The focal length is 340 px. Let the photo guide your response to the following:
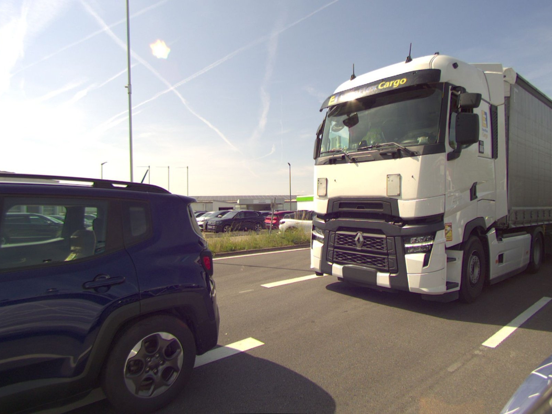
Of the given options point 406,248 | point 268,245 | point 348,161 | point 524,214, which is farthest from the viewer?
point 268,245

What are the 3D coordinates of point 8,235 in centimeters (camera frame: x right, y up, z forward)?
(-162, -16, 204)

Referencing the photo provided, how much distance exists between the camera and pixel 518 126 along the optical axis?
6.67 m

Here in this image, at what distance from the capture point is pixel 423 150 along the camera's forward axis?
188 inches

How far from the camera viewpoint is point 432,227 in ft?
15.4

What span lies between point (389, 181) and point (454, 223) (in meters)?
1.05

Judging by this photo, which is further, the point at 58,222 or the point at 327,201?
the point at 327,201

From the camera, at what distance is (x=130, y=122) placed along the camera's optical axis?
32.4ft

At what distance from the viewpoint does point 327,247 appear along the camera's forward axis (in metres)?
6.02

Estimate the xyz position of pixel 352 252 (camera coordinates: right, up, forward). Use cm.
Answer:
(124, -70, 558)

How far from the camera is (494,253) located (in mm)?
5867

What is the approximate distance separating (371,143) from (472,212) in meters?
1.82

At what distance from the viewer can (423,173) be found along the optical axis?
4.78 meters

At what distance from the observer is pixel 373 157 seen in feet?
17.4

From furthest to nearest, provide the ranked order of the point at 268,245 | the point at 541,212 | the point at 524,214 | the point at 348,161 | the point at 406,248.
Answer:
the point at 268,245 > the point at 541,212 > the point at 524,214 > the point at 348,161 > the point at 406,248

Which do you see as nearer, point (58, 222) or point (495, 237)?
point (58, 222)

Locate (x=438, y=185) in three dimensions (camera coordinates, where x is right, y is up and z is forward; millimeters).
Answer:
(2228, 283, 4736)

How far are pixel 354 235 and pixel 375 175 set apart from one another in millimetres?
977

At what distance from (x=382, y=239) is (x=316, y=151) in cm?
228

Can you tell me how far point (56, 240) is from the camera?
2.25 meters

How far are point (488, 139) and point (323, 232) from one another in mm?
3086

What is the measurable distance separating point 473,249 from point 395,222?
127 cm

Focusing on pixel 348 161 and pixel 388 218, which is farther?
pixel 348 161
